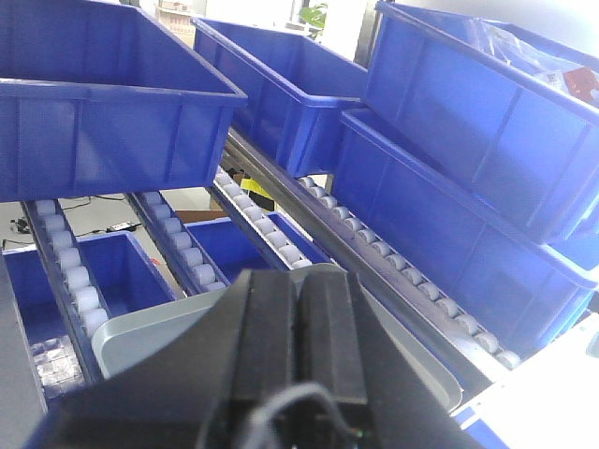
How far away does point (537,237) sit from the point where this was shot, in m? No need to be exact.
Roughly 0.61 m from the viewpoint.
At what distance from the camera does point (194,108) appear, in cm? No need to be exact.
It's roughly 66 cm from the lens.
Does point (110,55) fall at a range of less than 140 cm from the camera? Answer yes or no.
yes
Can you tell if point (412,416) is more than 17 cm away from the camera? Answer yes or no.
no
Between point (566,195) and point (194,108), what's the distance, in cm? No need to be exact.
50 cm or so.
